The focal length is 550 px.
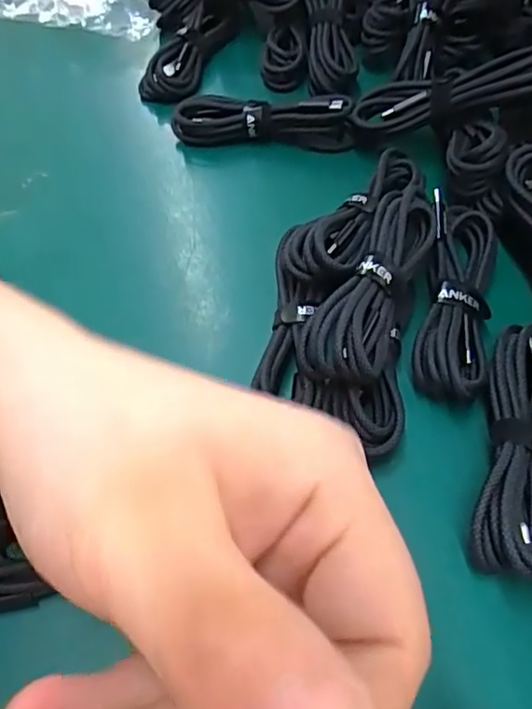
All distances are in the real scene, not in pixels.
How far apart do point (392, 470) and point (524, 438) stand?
55 mm

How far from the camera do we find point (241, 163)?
1.174 ft

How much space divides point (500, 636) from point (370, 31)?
0.374 metres

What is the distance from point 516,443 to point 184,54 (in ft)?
1.104

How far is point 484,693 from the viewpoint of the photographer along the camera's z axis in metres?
0.193

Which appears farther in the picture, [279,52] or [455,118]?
[279,52]

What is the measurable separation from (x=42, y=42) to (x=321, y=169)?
0.850 feet

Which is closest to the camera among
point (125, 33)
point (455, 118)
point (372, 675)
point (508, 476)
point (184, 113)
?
point (372, 675)

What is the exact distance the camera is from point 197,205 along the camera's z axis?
13.09 inches

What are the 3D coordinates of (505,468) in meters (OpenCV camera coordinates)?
(0.092, 0.044, 0.209)

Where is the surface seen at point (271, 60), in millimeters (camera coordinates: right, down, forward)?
(4, -204, 393)

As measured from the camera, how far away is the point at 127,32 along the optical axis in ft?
1.399

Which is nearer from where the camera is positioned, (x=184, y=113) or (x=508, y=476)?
(x=508, y=476)

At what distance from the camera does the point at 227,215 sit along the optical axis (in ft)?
1.115

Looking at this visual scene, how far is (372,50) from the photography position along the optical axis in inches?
15.46

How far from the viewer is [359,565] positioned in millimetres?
94

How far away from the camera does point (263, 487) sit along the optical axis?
0.098 meters

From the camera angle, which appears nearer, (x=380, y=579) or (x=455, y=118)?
(x=380, y=579)

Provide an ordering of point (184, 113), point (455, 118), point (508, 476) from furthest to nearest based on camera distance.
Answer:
point (184, 113), point (455, 118), point (508, 476)

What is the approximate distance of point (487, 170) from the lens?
28.6 cm

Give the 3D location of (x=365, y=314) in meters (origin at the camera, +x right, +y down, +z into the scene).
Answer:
(0.043, -0.017, 0.237)

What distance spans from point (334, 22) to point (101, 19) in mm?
180

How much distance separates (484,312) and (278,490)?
0.197 metres
